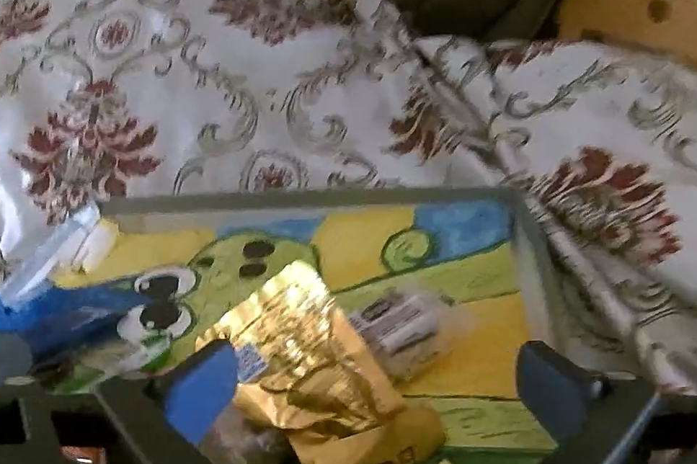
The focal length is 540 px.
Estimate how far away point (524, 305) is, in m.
0.292
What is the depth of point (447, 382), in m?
0.250
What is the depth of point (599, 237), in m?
0.300
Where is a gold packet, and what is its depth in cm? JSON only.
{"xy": [308, 373], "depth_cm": 20.9}
